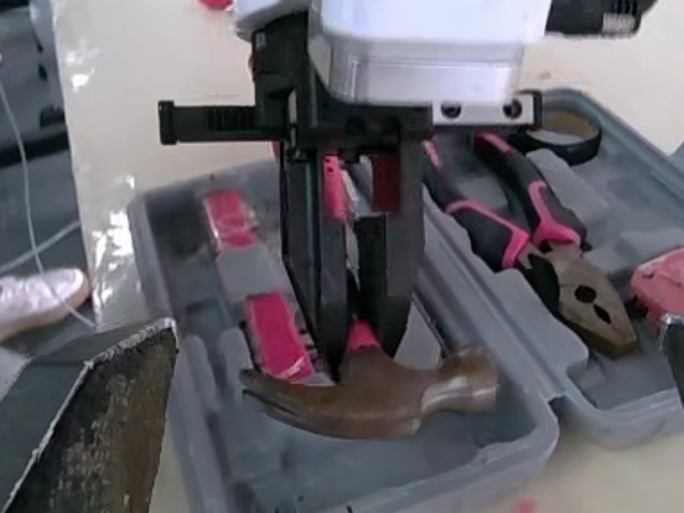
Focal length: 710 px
<question>Need to know the nearer one: point 60,289 or point 570,388.</question>
<answer>point 570,388</answer>
<question>Point 349,58 and point 620,490: which is further from the camera?</question>
<answer>point 620,490</answer>
<question>Can you tell how far point 408,269 is from the camera (inches)? Just the number.</question>
<answer>8.4</answer>
<question>How much farther than point 128,347 is point 512,144 from the camera (inches)? Just the number.</question>
<answer>10.7</answer>
<question>I'm wondering how far point 570,388 is from point 620,490. Give it in inches. Just the number.</question>
<answer>1.4</answer>
<question>what's the real distance point 60,289 to point 408,269
Give it in inches. Just the number.</question>
<answer>39.4</answer>
